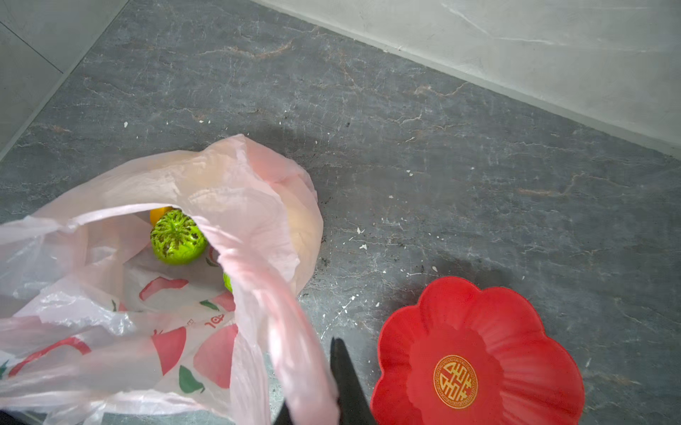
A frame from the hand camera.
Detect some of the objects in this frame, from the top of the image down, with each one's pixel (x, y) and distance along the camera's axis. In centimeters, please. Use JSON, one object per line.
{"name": "green fruit", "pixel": [176, 239], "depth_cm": 28.7}
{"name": "red flower-shaped plate", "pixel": [465, 354], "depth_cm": 33.3}

